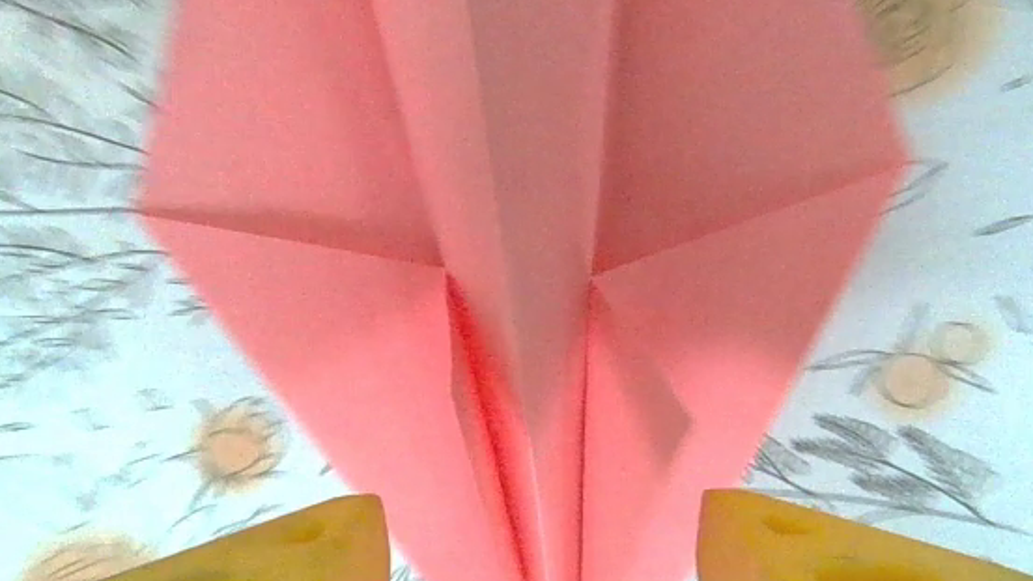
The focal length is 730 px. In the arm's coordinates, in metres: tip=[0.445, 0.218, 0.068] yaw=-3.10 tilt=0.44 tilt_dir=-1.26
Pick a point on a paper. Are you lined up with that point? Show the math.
Paper: pixel (523, 148)
Going straight down, the gripper lands at: (566, 450)
Offset right in the picture ≈ -0.007 m
Offset up in the picture ≈ 0.051 m
Picture right, in the arm's axes = (cos(yaw), sin(yaw)) = (cos(-3.10), sin(-3.10)) = (-0.999, -0.042)
Picture up, in the arm's axes = (-sin(yaw), cos(yaw)) = (0.042, -0.999)
Move = offset right · picture right + offset up · picture up = -0.007 · (-0.999, -0.042) + 0.051 · (0.042, -0.999) = (0.009, -0.051) m
Goal = tip + move = (0.445, 0.218) + (0.009, -0.051) = (0.454, 0.167) m
Distance to move = √(0.009² + (-0.051)²) = 0.052 m
Lined up (within 0.02 m)? 0.052 ≥ 0.02, so no
